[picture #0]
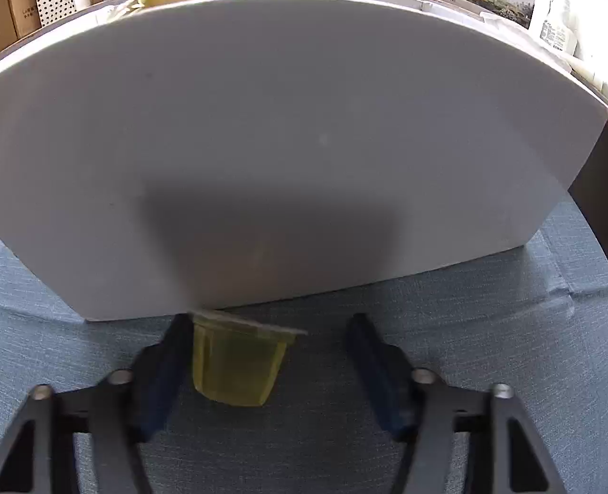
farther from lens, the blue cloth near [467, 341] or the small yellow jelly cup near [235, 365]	The blue cloth.
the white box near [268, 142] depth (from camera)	6.3 centimetres.
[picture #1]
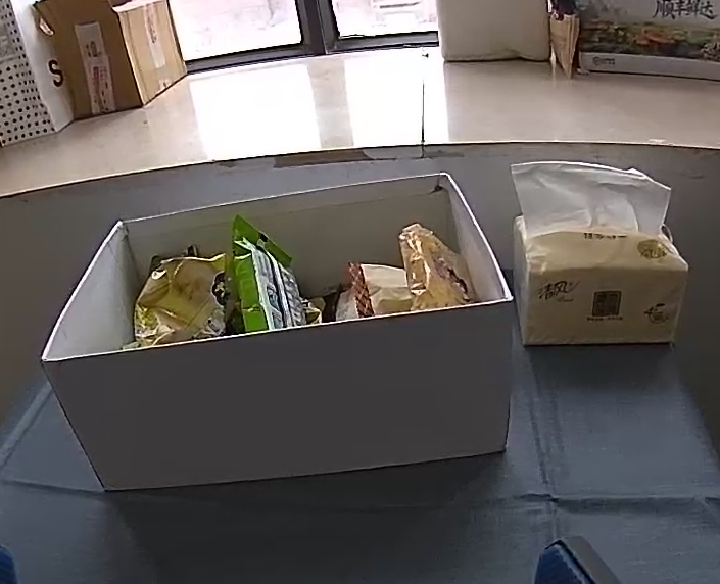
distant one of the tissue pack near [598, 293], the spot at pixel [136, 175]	The spot at pixel [136, 175].
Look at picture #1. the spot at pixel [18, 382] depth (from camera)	79.3 centimetres.
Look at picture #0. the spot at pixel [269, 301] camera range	12.9 centimetres.
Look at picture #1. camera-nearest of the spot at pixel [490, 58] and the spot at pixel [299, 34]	The spot at pixel [490, 58].
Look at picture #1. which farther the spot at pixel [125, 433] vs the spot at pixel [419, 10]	The spot at pixel [419, 10].
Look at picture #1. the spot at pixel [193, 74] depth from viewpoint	107.2 centimetres.
